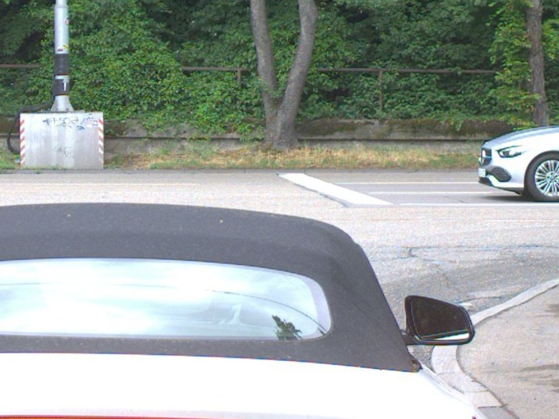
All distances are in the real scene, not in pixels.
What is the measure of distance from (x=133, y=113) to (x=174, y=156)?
135 centimetres

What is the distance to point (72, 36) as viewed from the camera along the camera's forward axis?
41.0 metres

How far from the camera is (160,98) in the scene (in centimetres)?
4118

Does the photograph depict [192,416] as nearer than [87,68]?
Yes

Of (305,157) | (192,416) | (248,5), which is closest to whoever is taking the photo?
(192,416)

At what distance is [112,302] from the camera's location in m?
5.39

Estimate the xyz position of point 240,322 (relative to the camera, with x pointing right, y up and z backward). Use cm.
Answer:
(-8, -23, -480)

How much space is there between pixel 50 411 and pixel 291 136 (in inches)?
1397

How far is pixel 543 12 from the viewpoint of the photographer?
40.6 m

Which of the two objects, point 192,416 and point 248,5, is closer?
point 192,416

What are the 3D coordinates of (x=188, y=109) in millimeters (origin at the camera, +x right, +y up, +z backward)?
(-1615, 1769, -41071)

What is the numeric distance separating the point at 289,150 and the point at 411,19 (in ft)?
11.3

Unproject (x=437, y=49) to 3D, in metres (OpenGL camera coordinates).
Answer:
(2.80, 2.82, -41.27)

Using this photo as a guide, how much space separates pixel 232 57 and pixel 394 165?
415 cm

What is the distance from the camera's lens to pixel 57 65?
41057mm

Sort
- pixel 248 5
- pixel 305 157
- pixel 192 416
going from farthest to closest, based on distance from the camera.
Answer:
pixel 248 5 > pixel 305 157 > pixel 192 416

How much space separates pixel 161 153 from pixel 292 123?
2.38 m

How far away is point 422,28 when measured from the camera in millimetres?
41430

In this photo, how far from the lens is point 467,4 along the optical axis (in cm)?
4069

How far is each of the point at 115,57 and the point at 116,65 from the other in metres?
0.15

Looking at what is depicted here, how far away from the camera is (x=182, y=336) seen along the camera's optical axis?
5326 millimetres

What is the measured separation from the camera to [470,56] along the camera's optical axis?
41.3 m
